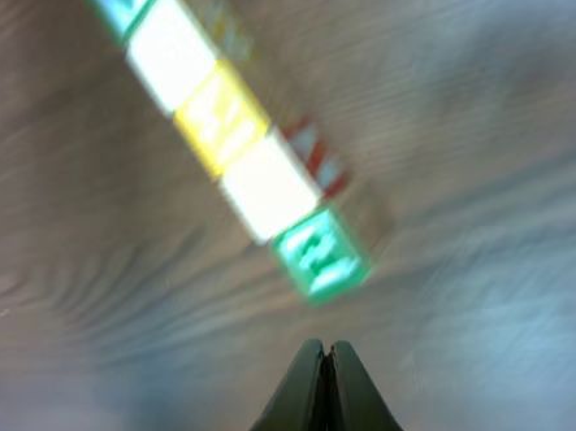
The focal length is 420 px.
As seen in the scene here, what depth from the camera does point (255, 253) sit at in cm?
20.8

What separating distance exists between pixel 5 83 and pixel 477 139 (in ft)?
0.840

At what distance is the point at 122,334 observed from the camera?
285 millimetres

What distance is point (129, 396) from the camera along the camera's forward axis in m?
0.309

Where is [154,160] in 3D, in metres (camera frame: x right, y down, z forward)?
(-0.066, -0.028, 0.218)

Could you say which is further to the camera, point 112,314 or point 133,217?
point 112,314

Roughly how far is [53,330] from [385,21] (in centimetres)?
31.4

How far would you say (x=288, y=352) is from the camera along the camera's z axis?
0.221m

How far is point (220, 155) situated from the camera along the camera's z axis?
159 millimetres

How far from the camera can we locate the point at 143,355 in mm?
282

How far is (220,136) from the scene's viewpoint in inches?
6.13

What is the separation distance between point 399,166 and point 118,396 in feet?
0.890

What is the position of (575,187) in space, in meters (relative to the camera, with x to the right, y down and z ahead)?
(0.096, -0.009, 0.132)

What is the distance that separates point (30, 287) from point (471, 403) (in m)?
0.301

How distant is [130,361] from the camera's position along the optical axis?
29.2 centimetres

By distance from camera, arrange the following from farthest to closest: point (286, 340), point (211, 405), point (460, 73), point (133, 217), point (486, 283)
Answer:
point (211, 405), point (133, 217), point (286, 340), point (486, 283), point (460, 73)

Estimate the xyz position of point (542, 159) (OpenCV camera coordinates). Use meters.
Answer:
(0.086, -0.019, 0.134)

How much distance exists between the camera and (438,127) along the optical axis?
0.480 ft

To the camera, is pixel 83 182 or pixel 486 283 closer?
pixel 486 283

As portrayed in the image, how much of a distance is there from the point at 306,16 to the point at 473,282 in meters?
0.121

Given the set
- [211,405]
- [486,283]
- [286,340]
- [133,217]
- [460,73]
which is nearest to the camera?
[460,73]

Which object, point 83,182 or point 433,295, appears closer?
point 433,295

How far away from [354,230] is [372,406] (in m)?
0.098
